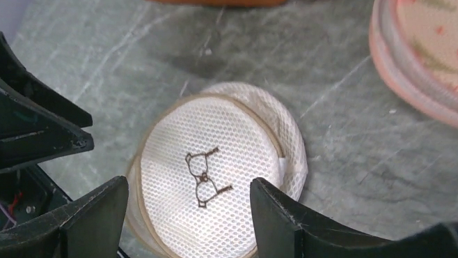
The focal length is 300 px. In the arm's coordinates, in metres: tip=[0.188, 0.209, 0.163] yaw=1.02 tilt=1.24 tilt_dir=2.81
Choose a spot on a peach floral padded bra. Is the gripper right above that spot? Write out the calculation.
Peach floral padded bra: at (429, 31)
Spot straight below the gripper: (284, 209)
Offset right in the picture ≈ 0.127 m
Offset up in the picture ≈ 0.117 m
Picture right, in the arm's axes = (cos(yaw), sin(yaw)) = (cos(1.02), sin(1.02)) = (0.523, 0.852)
Picture up, in the arm's axes = (-sin(yaw), cos(yaw)) = (-0.852, 0.523)
Move = offset right × picture right + offset up × picture up = 0.127 × (0.523, 0.852) + 0.117 × (-0.852, 0.523) = (-0.033, 0.169) m
Target = tip + move = (0.188, 0.209) + (-0.033, 0.169) = (0.155, 0.378) m
Distance to move = √((-0.033)² + 0.169²) = 0.172 m
Lined up (within 0.02 m)? 0.172 ≥ 0.02, so no
